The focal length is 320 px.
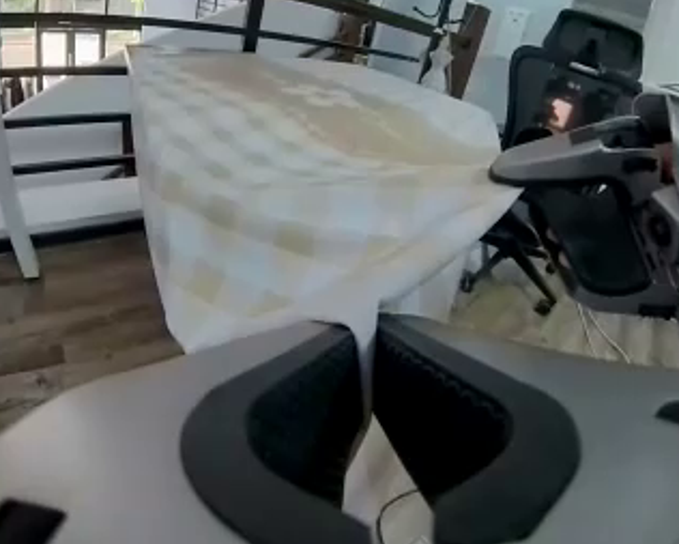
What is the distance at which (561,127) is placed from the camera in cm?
85.9

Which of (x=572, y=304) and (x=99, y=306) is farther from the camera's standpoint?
(x=572, y=304)

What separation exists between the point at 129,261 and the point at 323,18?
2718 millimetres

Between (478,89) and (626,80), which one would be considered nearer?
(626,80)

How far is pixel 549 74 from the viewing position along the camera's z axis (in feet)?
2.55

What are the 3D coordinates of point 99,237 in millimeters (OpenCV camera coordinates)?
(-888, -73, 1088)

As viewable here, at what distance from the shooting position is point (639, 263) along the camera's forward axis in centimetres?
15.2

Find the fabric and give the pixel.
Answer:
[295,185]

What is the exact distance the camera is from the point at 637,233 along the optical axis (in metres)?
0.15

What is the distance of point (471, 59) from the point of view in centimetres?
182.0

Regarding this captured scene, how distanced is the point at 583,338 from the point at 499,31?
3703 mm

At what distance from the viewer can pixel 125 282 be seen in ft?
3.32

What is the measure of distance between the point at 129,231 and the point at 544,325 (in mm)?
1684

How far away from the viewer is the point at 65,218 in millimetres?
988

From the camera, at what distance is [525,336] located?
120.3 centimetres

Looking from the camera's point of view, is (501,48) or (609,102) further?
(501,48)

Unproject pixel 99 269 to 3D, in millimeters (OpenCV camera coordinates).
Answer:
(-806, 40, 1008)

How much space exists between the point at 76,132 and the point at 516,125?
1.71 metres
